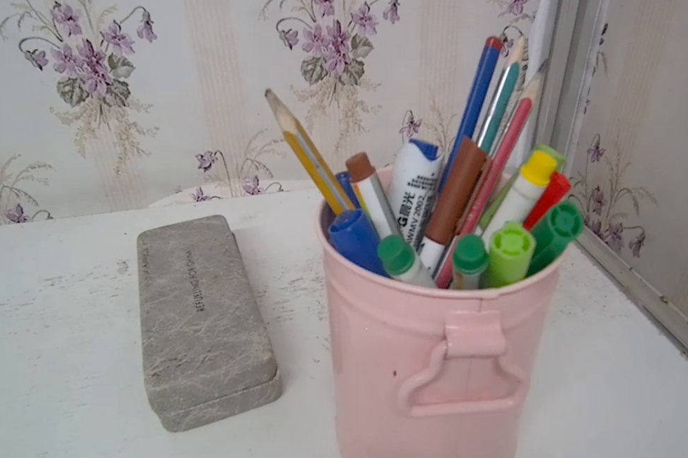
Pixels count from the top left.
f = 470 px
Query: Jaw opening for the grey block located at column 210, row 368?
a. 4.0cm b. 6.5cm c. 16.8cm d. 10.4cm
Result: b
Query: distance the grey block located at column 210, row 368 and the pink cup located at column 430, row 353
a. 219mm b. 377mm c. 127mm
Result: c
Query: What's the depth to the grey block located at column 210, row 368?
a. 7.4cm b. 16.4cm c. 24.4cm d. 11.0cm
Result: c
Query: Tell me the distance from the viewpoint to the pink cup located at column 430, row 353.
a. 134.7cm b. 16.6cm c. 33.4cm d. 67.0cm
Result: b
